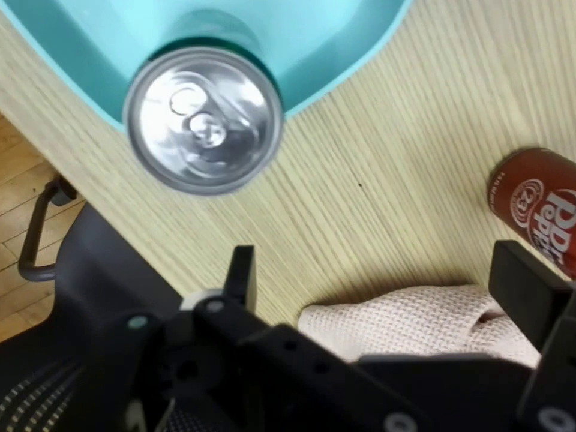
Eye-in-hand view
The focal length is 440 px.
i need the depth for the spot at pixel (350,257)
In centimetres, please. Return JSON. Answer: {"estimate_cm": 32.2}
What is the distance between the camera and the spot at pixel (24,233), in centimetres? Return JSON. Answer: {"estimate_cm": 106.7}
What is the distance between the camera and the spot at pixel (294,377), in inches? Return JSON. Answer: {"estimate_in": 3.3}
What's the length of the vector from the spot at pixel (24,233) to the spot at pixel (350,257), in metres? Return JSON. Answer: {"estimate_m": 1.011}
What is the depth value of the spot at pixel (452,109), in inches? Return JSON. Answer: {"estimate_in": 10.9}
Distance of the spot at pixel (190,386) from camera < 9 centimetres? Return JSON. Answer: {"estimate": false}
